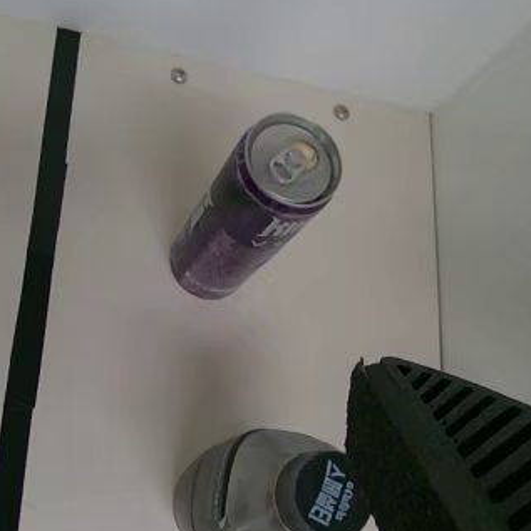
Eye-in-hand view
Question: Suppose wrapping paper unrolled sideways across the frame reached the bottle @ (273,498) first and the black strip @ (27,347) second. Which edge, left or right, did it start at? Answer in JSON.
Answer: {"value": "right"}

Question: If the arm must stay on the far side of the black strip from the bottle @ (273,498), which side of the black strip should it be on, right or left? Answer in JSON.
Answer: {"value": "left"}

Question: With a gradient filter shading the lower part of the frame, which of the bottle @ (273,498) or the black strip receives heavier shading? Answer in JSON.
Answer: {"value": "the bottle"}

